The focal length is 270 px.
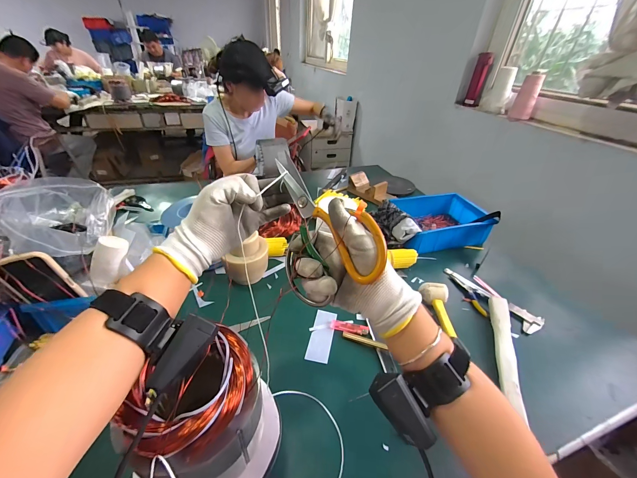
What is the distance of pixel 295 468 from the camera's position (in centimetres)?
38.2

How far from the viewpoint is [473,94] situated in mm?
1413

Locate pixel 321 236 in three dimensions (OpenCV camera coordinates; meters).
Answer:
(0.003, -0.003, 0.326)

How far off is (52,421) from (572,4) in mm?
2064

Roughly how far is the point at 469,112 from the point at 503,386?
165.9 centimetres

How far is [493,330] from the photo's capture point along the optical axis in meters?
0.581

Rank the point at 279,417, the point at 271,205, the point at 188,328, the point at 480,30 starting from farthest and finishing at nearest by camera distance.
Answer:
the point at 480,30 > the point at 279,417 > the point at 271,205 > the point at 188,328

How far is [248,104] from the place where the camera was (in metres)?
1.161

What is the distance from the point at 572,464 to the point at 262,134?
1616 mm

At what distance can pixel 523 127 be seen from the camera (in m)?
1.302

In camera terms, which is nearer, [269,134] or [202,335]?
[202,335]

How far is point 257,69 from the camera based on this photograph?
106.5 centimetres

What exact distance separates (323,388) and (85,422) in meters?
0.360

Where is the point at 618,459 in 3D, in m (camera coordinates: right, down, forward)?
(1.002, 0.735, 0.908)

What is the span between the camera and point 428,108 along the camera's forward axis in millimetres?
2031

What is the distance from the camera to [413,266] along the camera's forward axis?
77.0cm

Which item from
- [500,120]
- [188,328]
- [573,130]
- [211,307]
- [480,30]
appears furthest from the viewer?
[500,120]

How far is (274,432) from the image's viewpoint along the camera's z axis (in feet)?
1.337

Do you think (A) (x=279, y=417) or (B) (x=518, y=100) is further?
(B) (x=518, y=100)

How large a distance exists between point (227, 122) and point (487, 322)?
1235 mm

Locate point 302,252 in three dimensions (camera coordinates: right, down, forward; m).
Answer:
(-0.018, 0.015, 0.309)

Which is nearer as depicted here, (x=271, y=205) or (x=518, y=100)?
(x=271, y=205)

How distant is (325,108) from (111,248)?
1.052 metres
